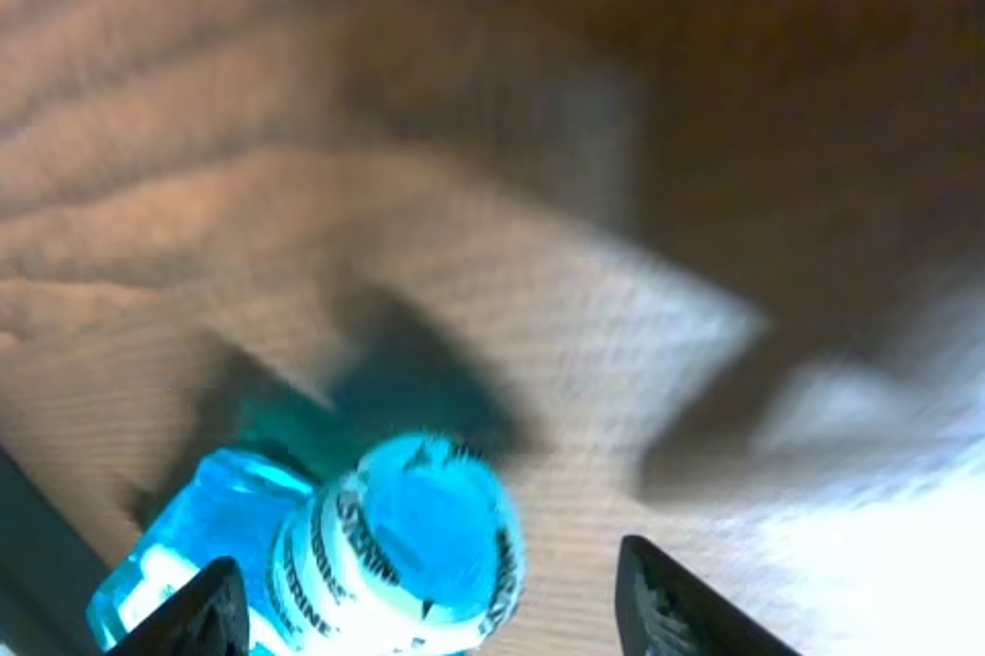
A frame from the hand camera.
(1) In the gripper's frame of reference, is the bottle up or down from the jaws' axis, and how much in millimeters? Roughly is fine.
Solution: Up: 8 millimeters.
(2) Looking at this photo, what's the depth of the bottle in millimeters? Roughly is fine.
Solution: ~92 millimeters.
